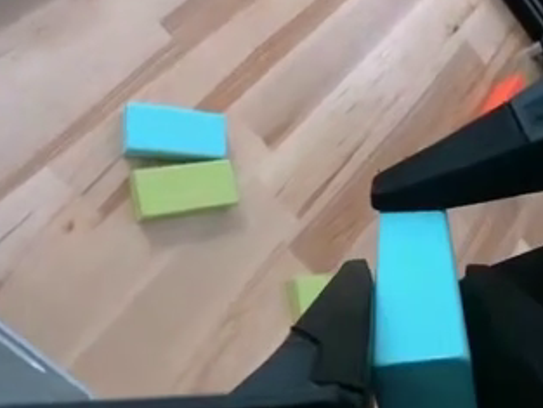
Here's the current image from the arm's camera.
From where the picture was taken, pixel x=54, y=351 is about 33.2 cm away.
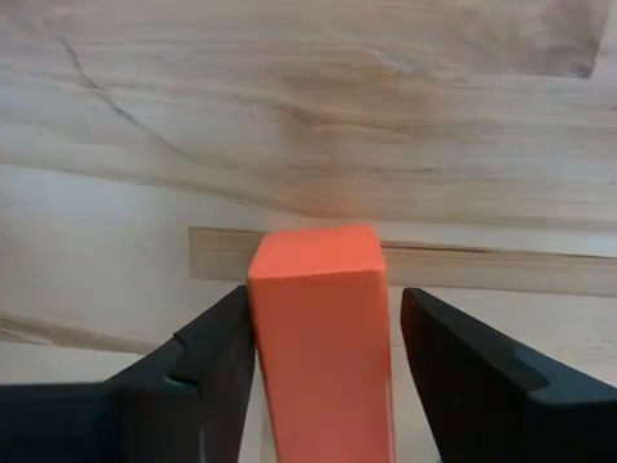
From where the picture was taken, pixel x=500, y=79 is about 10.0 cm away.
